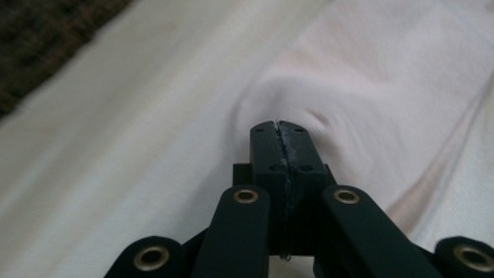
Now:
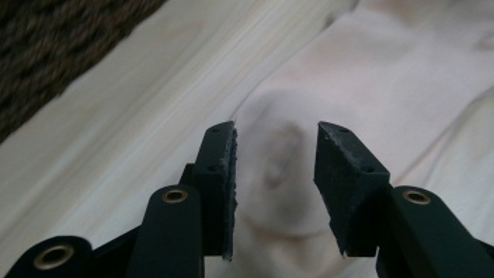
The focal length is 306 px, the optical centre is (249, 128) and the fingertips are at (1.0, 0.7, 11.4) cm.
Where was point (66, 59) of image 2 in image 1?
[17, 72]
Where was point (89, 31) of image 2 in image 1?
[42, 38]
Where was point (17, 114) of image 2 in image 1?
out of view
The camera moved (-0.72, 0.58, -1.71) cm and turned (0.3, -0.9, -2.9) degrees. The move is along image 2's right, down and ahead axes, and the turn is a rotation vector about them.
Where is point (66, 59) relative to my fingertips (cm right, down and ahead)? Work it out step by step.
Same point in image 1: (17, 72)
Lens distortion: small
Without the rotation = (17, 72) rotated by (-0.3, 0.9, 2.9) degrees = (28, 63)
Parallax in x = 28 - 66 = -38 px
Pixels from centre = 28 - 249 = -221 px
Depth = (focal length * move right - pixels from centre * move ahead) / parallax = (306 * (-0.72) - (-221) * (-1.71)) / (-38) = (-220.32 - 377.91) / (-38) = -598.23 / (-38) = 15.7 cm
Right of the camera = (x - centre x) * depth / focal length = (66 - 249) * 15.7 / 306 = -9.4 cm
Down from the camera = (y - centre y) * depth / focal length = (59 - 128) * 15.7 / 306 = -3.5 cm
Offset = (right, down, depth) - fingertips = (-9.4, -3.5, 15.7) - (1.0, 0.7, 11.4) = (-10.4, -4.2, 4.3) cm
Between the fingers? no
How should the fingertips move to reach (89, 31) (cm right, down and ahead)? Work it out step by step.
Same point in image 1: (42, 38)
Lens distortion: small
Without the rotation = (42, 38) rotated by (-0.3, 0.9, 2.9) degrees = (54, 31)
Parallax in x = 54 - 89 = -35 px
Pixels from centre = 54 - 249 = -195 px
Depth = (focal length * move right - pixels from centre * move ahead) / parallax = (306 * (-0.72) - (-195) * (-1.71)) / (-35) = (-220.32 - 333.45) / (-35) = -553.77 / (-35) = 15.8 cm
Right of the camera = (x - centre x) * depth / focal length = (89 - 249) * 15.8 / 306 = -8.3 cm
Down from the camera = (y - centre y) * depth / focal length = (31 - 128) * 15.8 / 306 = -5.0 cm
Offset = (right, down, depth) - fingertips = (-8.3, -5.0, 15.8) - (1.0, 0.7, 11.4) = (-9.3, -5.7, 4.4) cm
Between the fingers? no
